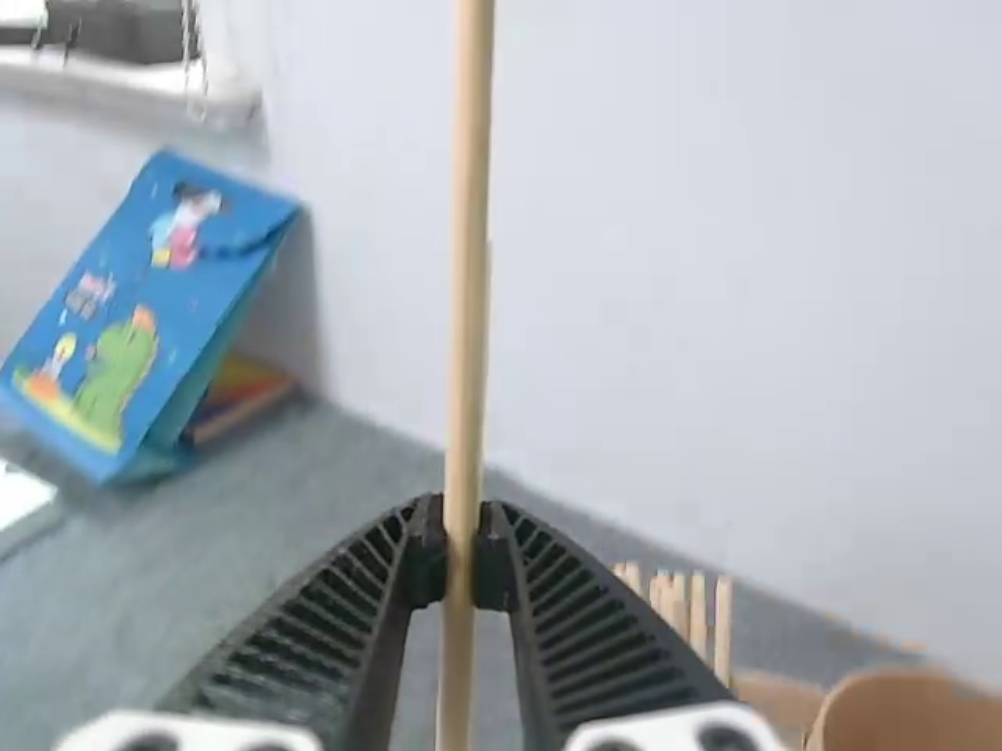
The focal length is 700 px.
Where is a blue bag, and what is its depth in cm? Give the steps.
Pixel: (133, 335)
Endpoints: (72, 464), (204, 166)
Size in the image = sqrt((204 - 72)^2 + (464 - 166)^2) = 326 px
Physical size ≈ 25.2 cm
Distance from the camera = focal length * physical size / size in the image = 700 * 25.2 / 326 = 54.1 cm
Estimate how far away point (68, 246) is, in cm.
69.1
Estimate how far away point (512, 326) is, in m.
0.545
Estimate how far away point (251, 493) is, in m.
0.527
